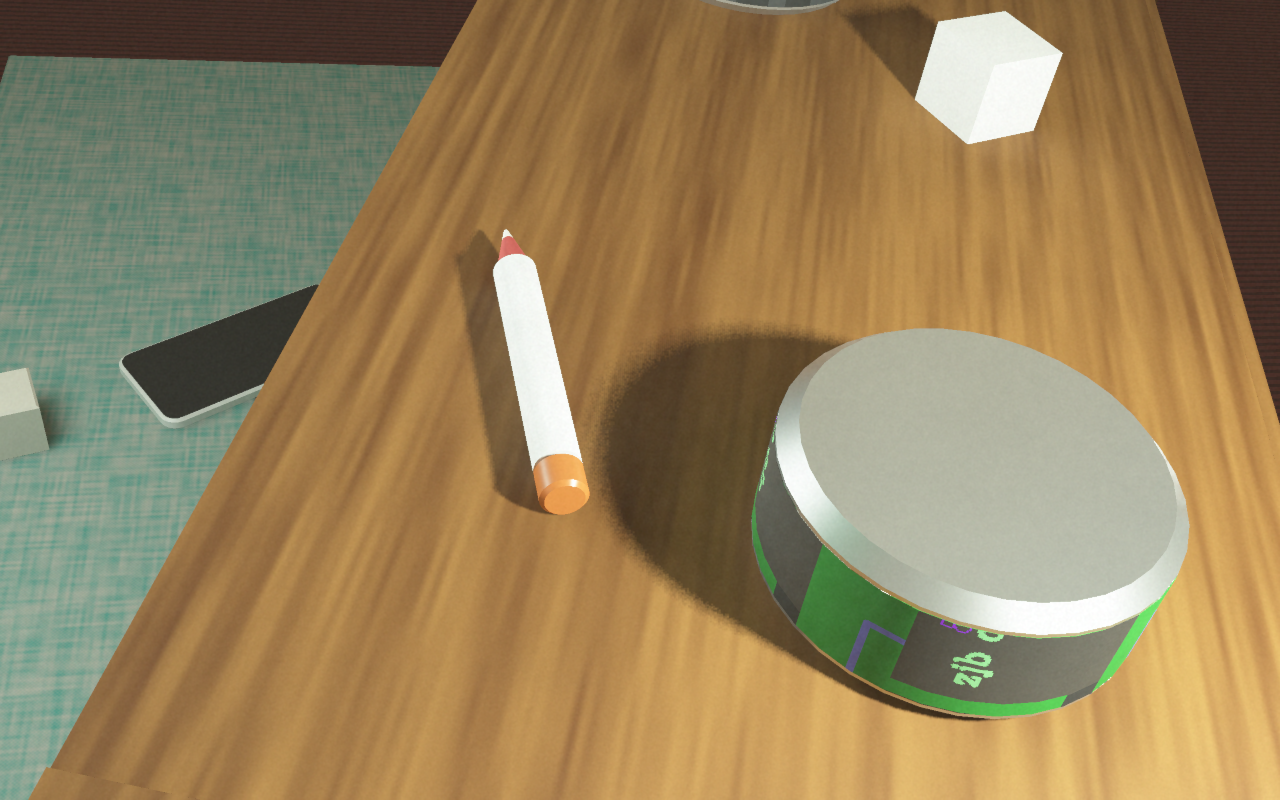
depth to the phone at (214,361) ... 86.9 cm
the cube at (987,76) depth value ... 41.4 cm
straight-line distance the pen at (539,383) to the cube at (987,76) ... 19.5 cm
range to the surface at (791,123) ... 42.4 cm
